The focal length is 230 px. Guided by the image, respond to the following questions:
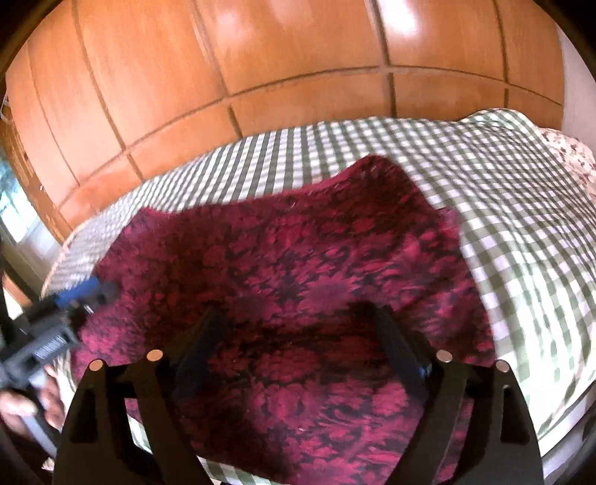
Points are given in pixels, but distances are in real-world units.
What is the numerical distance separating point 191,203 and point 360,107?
1.422ft

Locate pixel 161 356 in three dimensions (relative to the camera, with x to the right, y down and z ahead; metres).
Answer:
(-0.050, 0.039, 0.067)

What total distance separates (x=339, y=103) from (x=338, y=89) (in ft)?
0.11

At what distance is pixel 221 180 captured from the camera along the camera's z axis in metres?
0.40

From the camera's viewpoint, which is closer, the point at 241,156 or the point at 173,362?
the point at 173,362

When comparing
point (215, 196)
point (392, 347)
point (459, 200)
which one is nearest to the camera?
point (392, 347)

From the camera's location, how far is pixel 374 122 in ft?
1.36

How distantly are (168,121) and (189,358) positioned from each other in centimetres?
63.7

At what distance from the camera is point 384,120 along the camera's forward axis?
1.343ft

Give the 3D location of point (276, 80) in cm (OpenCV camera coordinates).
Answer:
(-5.0, -38.1, 42.3)

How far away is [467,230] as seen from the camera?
0.622 ft

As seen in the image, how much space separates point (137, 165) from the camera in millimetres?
563

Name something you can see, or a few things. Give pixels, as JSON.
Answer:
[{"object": "green-and-white checked cover", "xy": [522, 224]}]

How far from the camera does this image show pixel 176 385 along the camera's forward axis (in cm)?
6.3

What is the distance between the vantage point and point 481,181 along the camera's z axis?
0.845 ft

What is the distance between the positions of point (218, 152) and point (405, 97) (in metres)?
0.49

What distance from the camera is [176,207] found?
39.0 centimetres

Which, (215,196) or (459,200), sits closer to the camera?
(459,200)
